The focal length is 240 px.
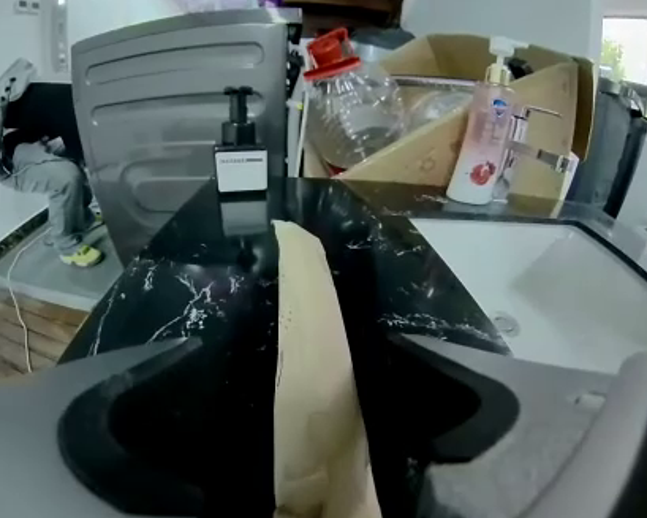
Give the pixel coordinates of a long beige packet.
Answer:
[312, 396]

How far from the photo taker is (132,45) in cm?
27.5

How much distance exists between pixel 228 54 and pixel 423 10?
81.09 inches

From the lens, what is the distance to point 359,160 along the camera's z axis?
20.68 inches

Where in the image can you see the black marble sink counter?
[154, 285]

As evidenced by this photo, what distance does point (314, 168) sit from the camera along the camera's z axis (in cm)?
47.9

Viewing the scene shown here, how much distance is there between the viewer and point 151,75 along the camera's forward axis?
32.2 cm

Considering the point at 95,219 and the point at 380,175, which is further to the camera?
the point at 95,219

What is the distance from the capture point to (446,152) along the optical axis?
381 millimetres

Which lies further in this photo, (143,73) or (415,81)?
(415,81)

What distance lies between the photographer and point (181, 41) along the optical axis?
295mm

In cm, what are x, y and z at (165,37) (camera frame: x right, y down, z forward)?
(-30.1, -41.4, 28.2)

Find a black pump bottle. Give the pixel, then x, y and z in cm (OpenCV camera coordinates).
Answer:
(241,162), at (-10.3, -11.9, 27.2)

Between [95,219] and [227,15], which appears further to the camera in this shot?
[95,219]

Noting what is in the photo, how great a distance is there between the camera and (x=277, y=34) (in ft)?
1.045

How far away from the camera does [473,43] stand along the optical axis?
1.519 ft

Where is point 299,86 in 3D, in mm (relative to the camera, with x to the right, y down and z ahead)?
(-45, -351, 411)

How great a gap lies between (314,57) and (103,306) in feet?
1.764

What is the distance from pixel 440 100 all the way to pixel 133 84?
0.723 m

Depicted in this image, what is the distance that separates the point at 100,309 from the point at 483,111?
48.9 centimetres
